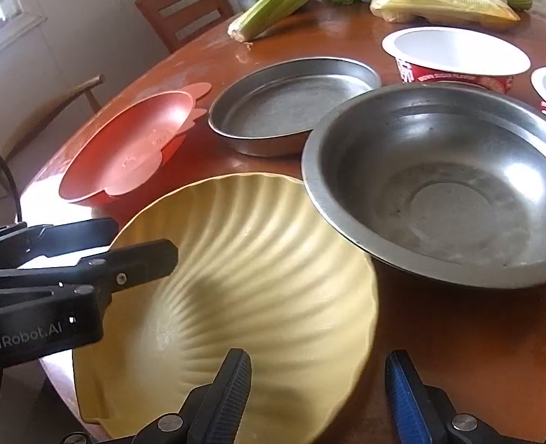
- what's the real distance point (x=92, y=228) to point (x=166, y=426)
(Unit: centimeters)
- ~15.7 centimeters
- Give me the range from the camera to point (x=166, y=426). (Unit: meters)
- ~0.072 meters
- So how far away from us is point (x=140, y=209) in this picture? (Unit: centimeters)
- ~23.8 centimeters
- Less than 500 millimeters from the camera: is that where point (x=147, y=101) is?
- yes
